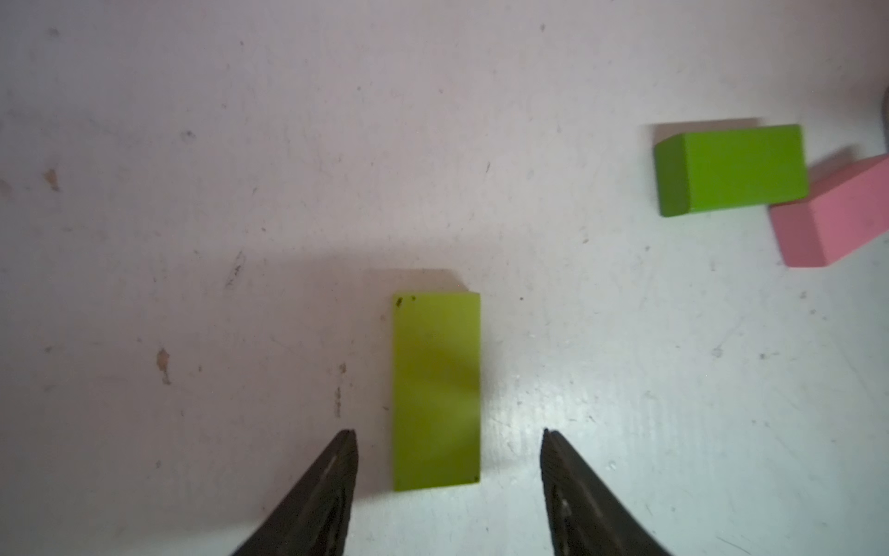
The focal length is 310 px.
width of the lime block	29 mm
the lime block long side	60 mm
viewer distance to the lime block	101 mm
